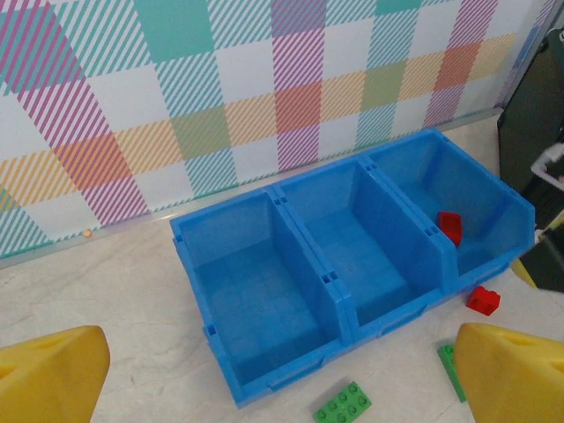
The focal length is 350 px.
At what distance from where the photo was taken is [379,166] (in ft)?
1.873

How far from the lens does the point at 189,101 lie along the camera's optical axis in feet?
1.718

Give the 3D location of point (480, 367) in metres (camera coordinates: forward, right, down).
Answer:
(0.082, 0.049, 0.037)

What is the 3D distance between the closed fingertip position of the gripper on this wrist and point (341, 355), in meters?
0.374

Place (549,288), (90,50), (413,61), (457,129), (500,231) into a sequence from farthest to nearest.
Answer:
(457,129), (413,61), (500,231), (90,50), (549,288)

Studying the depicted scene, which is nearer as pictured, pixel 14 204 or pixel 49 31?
pixel 49 31

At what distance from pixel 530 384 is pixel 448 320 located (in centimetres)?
47.3

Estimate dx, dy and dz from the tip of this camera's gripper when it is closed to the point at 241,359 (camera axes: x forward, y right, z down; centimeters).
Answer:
(36.4, -4.7, 15.9)

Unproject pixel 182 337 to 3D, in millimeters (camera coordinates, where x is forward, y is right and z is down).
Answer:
(481, -131, 173)

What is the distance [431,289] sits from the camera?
1.538ft

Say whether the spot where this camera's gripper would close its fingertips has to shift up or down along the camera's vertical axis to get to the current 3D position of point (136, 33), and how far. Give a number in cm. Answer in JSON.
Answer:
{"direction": "up", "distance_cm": 26.1}

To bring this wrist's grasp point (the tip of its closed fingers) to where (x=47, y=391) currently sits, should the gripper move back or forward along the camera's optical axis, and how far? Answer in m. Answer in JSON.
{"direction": "back", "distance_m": 0.022}

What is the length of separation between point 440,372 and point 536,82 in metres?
0.507

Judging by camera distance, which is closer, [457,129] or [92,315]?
[92,315]

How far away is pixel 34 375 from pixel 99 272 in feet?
1.781

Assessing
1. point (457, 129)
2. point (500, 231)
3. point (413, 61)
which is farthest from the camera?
point (457, 129)

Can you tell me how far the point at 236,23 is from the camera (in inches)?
18.49

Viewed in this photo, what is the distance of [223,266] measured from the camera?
1.793ft

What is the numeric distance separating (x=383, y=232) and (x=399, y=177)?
141mm

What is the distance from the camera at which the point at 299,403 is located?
42.2 cm

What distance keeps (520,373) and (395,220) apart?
1.443 ft

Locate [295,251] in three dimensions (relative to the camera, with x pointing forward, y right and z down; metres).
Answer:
(0.468, 0.025, 0.052)

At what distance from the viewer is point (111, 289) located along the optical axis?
53.1cm

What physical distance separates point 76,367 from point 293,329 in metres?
0.425

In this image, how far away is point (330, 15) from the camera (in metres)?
0.513

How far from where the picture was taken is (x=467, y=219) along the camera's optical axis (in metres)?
0.571
